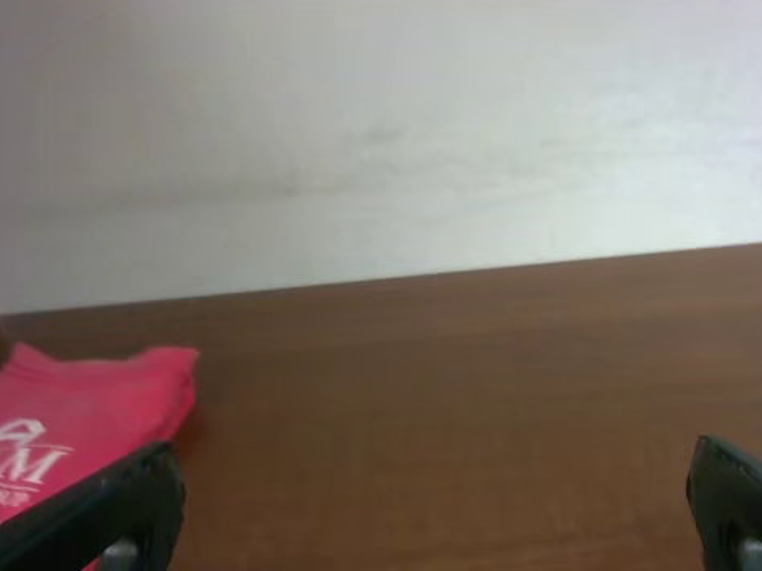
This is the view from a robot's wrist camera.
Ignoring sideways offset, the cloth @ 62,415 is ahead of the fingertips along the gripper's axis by 0.211 m.
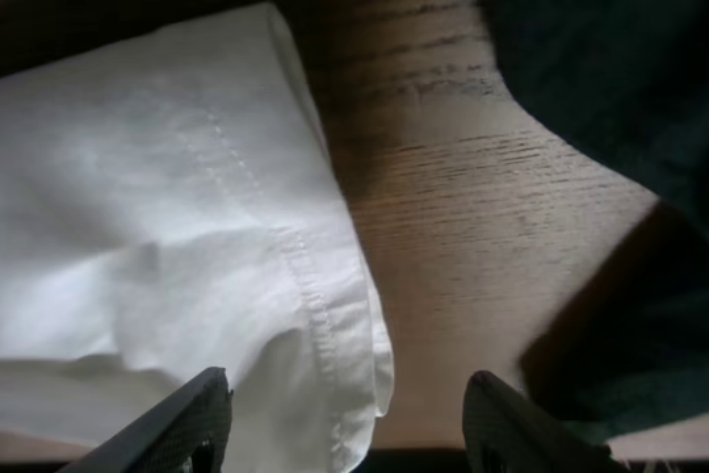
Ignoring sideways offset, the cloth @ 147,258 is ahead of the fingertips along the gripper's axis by 0.019 m.
